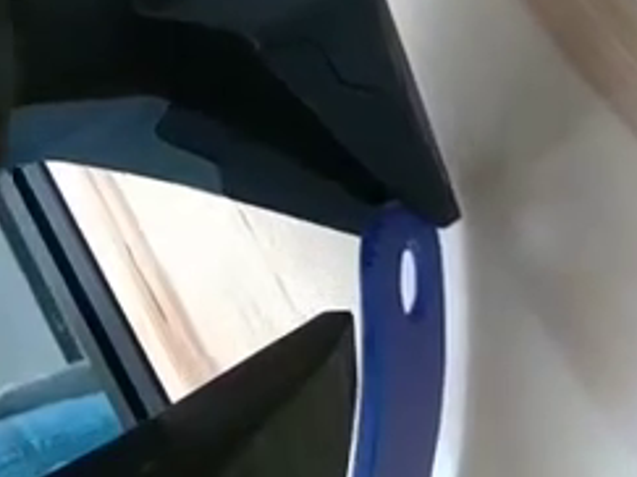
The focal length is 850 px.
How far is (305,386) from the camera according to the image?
0.086 metres

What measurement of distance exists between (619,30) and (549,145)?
0.020m

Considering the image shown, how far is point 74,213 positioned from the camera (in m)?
0.215

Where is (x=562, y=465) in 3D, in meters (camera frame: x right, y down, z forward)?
(0.038, 0.035, 0.130)

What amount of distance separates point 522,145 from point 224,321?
8.5cm

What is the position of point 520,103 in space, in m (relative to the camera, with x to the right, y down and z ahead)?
(0.029, -0.020, 0.121)

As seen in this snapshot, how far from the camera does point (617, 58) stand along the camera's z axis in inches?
4.26

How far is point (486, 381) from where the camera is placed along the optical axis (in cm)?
13.7

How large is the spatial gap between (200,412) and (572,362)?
6.5cm

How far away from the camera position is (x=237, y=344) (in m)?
0.184

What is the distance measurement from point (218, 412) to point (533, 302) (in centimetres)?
6.3

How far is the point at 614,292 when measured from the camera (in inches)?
4.57

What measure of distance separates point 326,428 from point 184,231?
0.102 m

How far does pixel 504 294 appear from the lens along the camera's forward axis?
13.0 centimetres

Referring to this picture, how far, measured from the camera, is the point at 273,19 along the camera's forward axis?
0.279 feet

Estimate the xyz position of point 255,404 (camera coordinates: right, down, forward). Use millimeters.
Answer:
(-5, 15, 81)

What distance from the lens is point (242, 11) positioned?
8.2 centimetres
